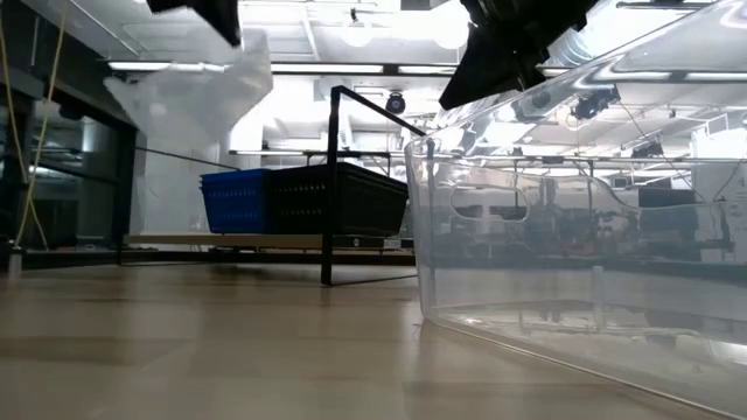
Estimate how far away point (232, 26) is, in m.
0.576
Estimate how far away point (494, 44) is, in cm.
34.2
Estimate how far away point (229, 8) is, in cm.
56.2
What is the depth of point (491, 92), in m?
0.387
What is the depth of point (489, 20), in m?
0.349
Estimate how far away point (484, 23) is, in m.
0.352
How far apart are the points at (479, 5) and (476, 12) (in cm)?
1.6
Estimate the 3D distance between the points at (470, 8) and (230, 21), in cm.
35.8
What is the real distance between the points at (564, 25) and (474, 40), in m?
0.079
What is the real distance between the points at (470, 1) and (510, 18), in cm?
11.1
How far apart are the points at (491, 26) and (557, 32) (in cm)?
6.1
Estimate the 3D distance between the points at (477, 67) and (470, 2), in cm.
8.4
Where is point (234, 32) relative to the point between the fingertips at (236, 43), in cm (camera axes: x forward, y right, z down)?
-1.6, 0.2, -1.1
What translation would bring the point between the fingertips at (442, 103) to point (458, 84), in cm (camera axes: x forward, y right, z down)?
-1.7, 1.2, -1.4
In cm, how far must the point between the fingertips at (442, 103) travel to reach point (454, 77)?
2.8
